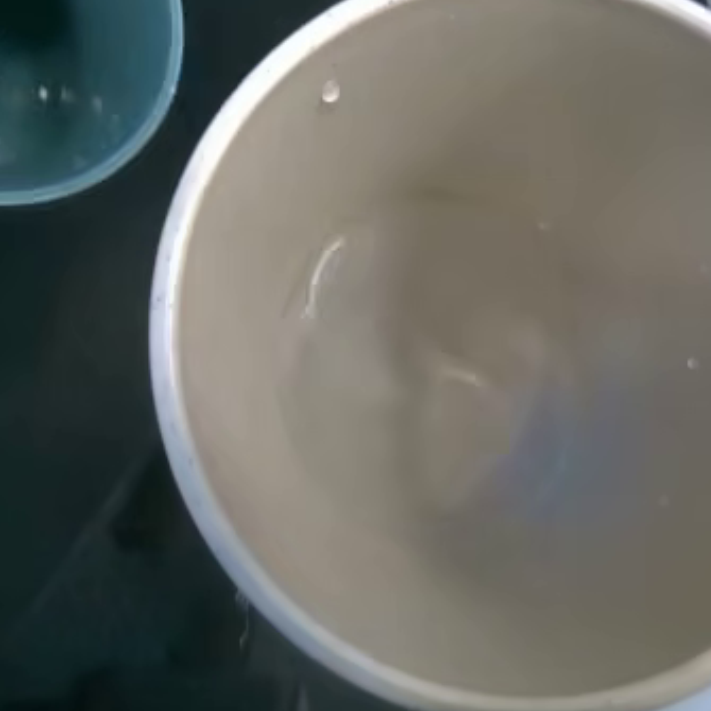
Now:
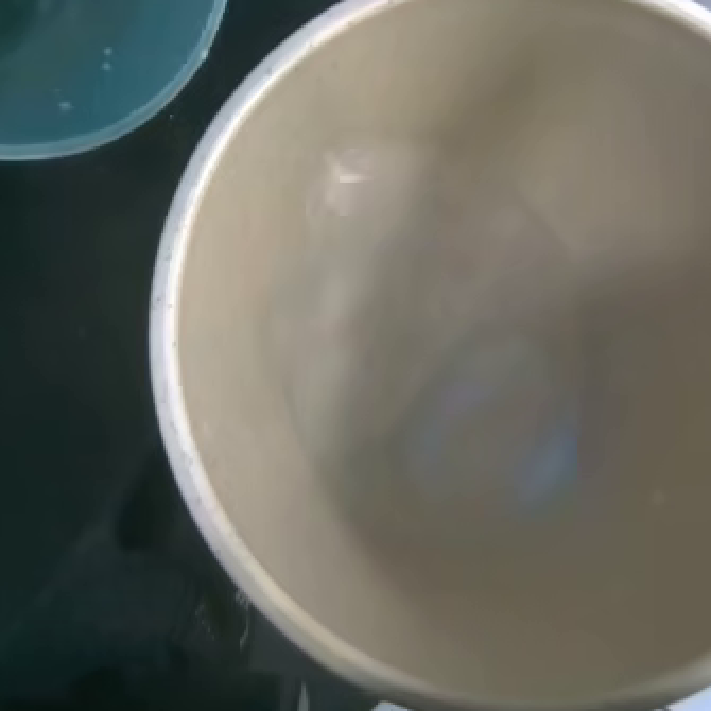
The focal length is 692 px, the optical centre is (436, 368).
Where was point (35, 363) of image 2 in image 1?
[139, 420]
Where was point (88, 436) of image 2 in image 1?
hidden
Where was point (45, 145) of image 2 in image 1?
[55, 186]
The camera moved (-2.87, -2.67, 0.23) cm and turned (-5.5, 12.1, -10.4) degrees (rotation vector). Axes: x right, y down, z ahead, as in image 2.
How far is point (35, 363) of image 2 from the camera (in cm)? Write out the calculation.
Same point in image 1: (139, 420)
Lens distortion: small
Without the rotation = (139, 420) rotated by (5.5, -12.1, 10.4) degrees = (-53, 280)
Disparity in x = -53 - 35 = -88 px
Pixels from centre = -53 - 436 = -489 px
Depth = (focal length · move right - pixels from centre · move ahead) / disparity = (692 · (-2.87) - (-489) · 0.23) / (-88) = (-1986.04 - (-112.47)) / (-88) = -1873.57 / (-88) = 21.3 cm
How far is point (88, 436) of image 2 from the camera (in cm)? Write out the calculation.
Same point in image 1: hidden, so can't triangulate
Depth by eye ≈ 24.2 cm
